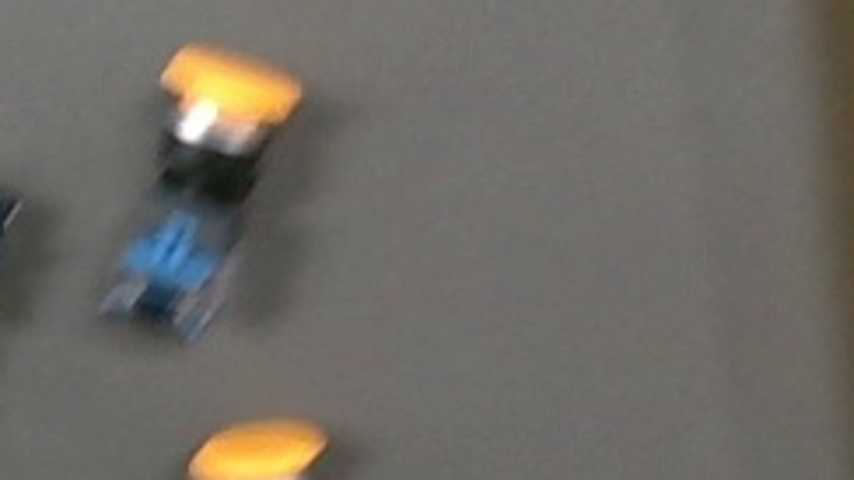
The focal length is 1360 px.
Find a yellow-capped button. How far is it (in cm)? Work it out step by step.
Location: (246, 89)
Endpoints: (169, 65), (295, 108)
Size in the image = sqrt((295 - 169)**2 + (108 - 65)**2) = 133 px
Actual size ~ 4.0 cm
Depth = focal length * actual size / size in the image = 1360 * 4.0 / 133 = 40.9 cm
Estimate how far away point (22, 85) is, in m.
0.428
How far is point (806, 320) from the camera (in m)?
0.437
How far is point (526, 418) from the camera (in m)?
0.446
